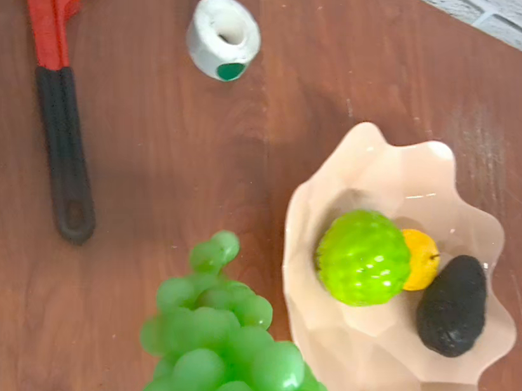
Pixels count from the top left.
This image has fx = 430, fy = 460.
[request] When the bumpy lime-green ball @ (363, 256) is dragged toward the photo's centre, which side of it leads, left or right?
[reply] left
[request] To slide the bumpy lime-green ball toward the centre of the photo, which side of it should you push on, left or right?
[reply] right
